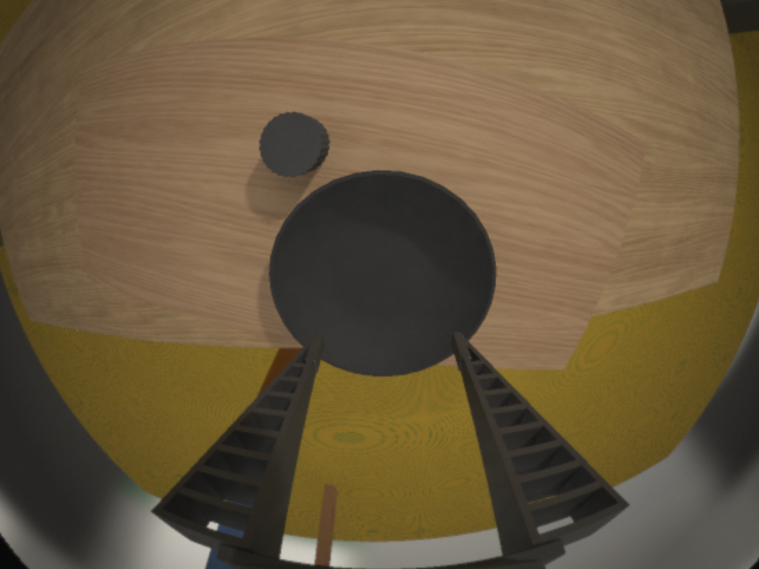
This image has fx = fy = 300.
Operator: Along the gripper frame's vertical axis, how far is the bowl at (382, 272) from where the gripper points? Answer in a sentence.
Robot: I'd say 2 millimetres up.
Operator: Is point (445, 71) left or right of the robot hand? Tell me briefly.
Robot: Confirmed: right.
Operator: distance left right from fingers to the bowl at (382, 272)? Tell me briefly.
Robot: Looks like 3 millimetres to the left.
